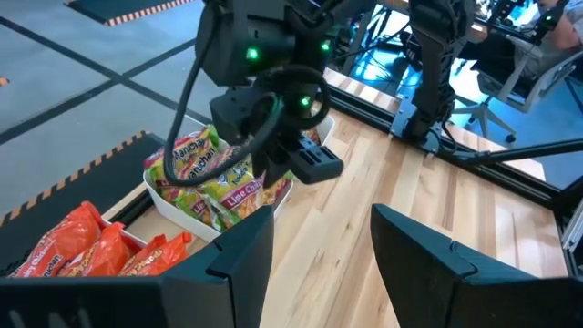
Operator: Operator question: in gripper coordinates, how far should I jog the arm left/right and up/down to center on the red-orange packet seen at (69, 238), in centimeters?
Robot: 25.8 left and 12.8 down
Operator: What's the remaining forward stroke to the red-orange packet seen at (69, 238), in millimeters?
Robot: 177
